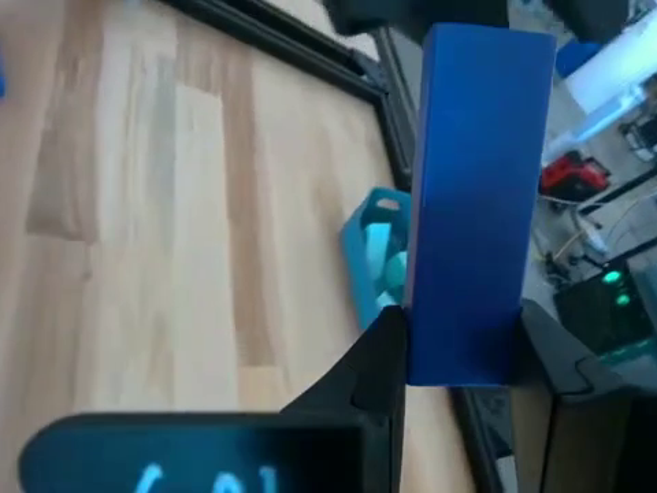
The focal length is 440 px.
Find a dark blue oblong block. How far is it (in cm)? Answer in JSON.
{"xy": [487, 70], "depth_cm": 8.7}
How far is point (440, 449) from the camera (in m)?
0.44
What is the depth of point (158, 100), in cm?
41.5
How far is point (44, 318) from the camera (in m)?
0.27
